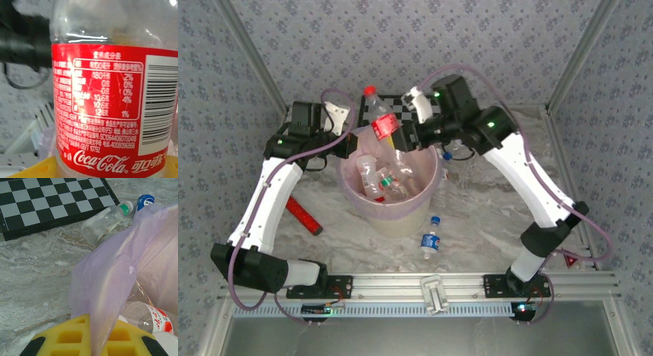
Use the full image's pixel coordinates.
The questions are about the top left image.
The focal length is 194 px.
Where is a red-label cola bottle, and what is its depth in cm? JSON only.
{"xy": [119, 101], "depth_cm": 5.9}
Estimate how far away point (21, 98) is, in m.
0.70
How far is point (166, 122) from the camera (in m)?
0.07
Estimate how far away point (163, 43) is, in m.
0.06
